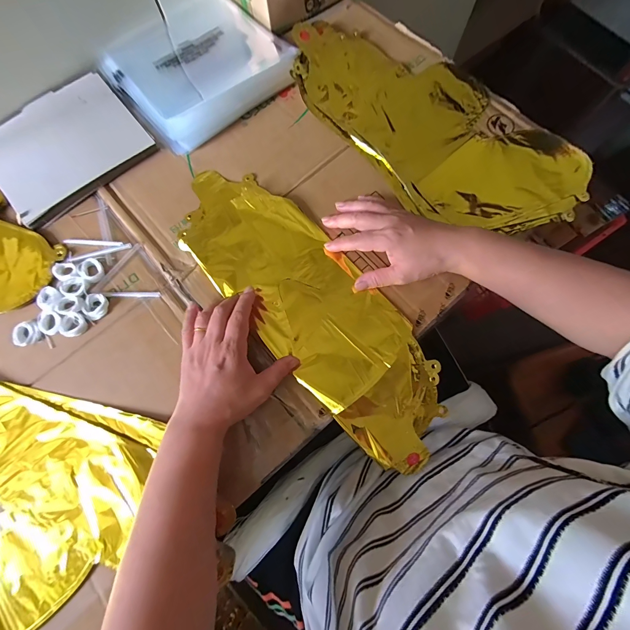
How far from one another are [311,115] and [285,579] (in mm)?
663

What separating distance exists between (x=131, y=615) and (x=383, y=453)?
24.4 centimetres

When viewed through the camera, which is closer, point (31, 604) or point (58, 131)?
point (31, 604)

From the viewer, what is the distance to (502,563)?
8.07 inches

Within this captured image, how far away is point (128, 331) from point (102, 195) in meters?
0.201

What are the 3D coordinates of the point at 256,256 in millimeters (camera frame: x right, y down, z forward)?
(-73, -73, 382)

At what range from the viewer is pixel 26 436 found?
1.101 ft

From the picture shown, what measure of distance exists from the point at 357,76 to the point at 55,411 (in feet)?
1.927

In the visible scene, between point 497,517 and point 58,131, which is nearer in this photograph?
point 497,517

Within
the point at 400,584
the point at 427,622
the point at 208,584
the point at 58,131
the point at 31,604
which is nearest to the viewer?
the point at 427,622

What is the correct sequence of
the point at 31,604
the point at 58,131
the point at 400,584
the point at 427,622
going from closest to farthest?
the point at 427,622 → the point at 400,584 → the point at 31,604 → the point at 58,131

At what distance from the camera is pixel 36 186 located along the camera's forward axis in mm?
407

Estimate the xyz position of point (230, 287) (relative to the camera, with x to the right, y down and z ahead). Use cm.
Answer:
(-10.3, -3.3, 37.0)

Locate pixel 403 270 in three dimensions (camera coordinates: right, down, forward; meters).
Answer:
(0.099, -0.050, 0.340)

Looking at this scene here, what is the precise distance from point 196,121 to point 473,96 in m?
0.401

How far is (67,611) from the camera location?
295 millimetres

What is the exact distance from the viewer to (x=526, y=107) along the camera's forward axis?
1504 millimetres

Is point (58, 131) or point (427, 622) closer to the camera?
point (427, 622)

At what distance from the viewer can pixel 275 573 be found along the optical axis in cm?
43.8

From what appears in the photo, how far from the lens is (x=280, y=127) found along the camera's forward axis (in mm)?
434

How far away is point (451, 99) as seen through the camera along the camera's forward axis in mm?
436

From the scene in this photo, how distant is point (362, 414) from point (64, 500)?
1.046 feet

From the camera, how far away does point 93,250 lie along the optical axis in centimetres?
38.6
